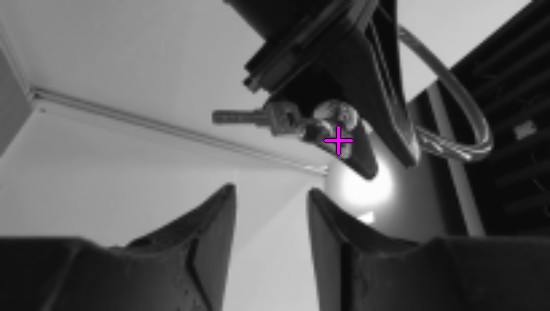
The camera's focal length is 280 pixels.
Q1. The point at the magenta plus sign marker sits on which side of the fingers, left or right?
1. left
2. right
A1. 2

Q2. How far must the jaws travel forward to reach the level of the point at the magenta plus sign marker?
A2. 0.024 m

